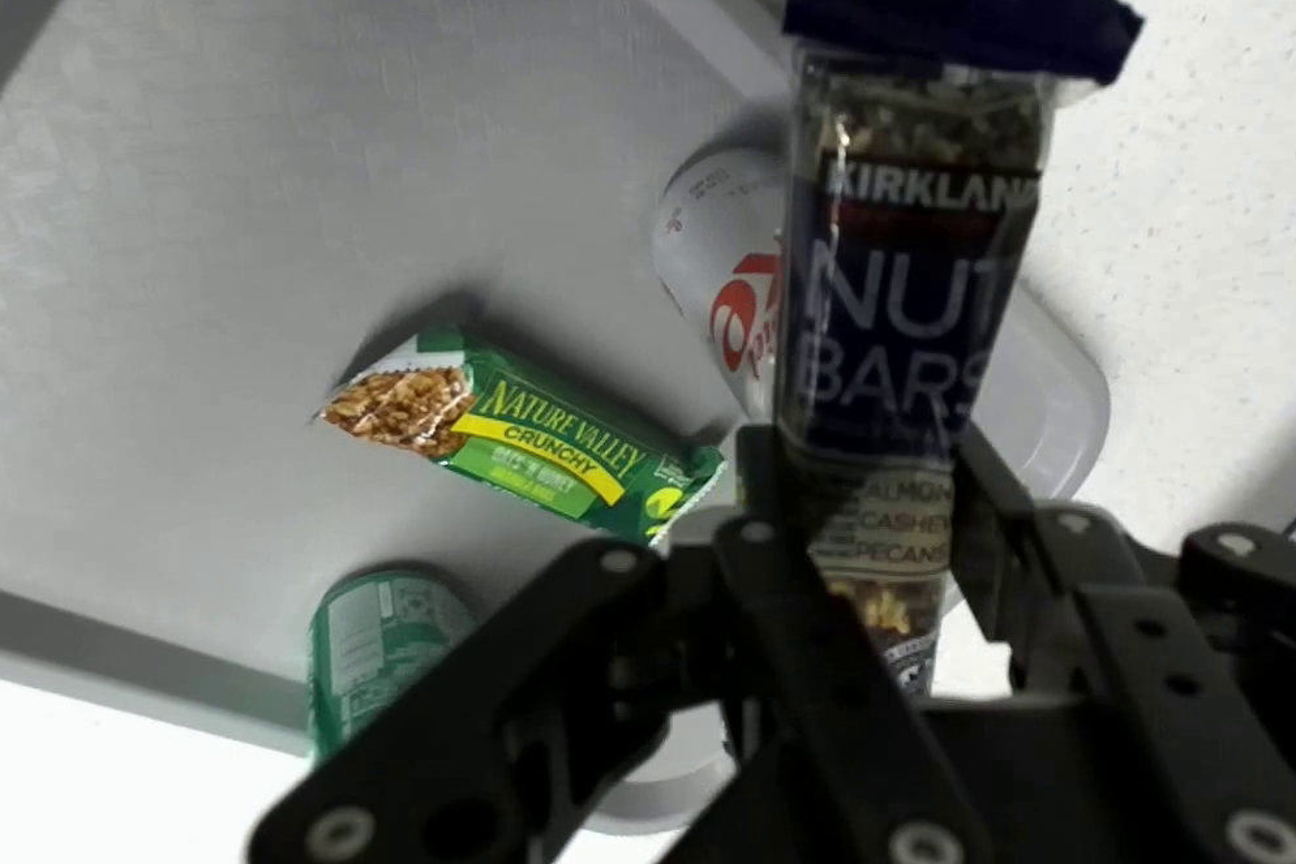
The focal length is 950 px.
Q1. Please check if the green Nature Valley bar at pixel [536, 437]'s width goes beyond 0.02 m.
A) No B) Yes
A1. B)

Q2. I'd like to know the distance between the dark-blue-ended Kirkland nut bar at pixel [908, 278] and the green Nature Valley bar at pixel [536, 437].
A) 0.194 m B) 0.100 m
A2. A)

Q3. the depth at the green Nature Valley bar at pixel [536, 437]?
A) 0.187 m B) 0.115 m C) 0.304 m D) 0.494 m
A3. C)

